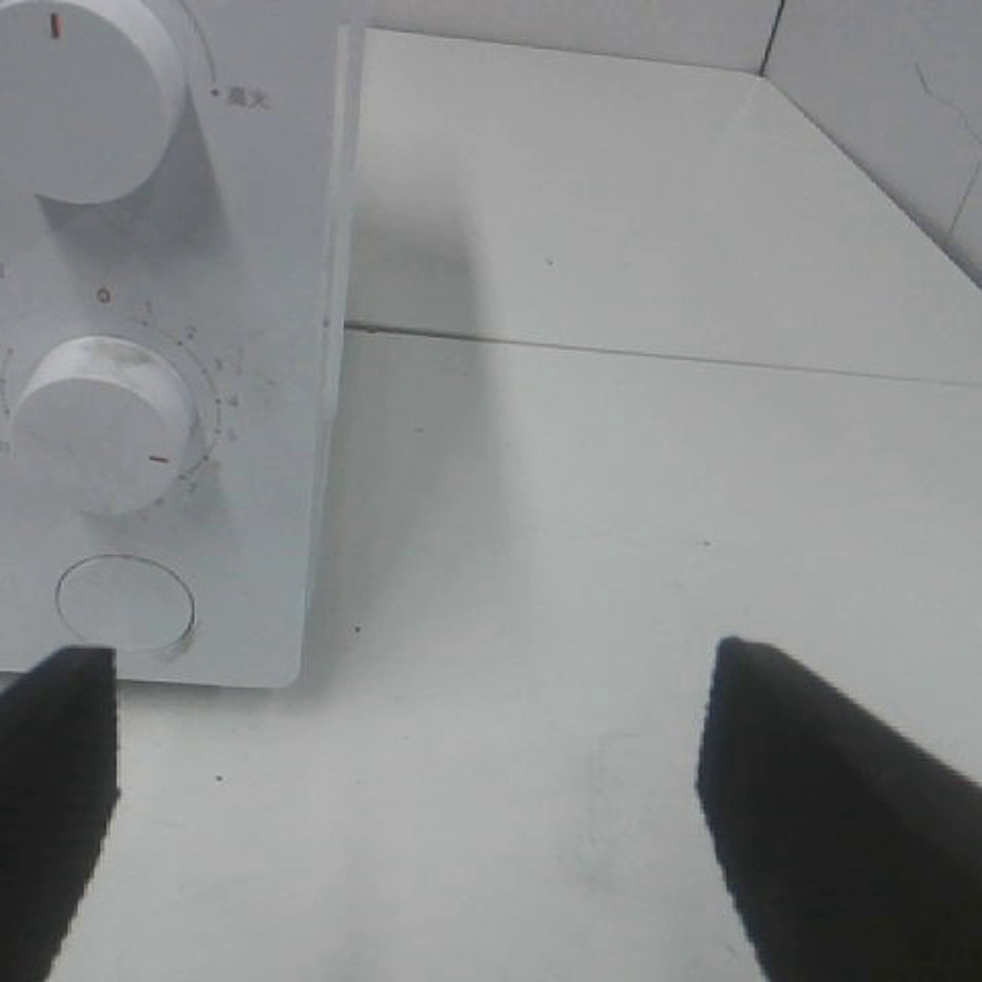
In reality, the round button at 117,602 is 35 mm wide.
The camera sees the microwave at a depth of 209 mm.
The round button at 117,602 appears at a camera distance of 268 mm.
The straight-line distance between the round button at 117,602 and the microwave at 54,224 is 104 mm.
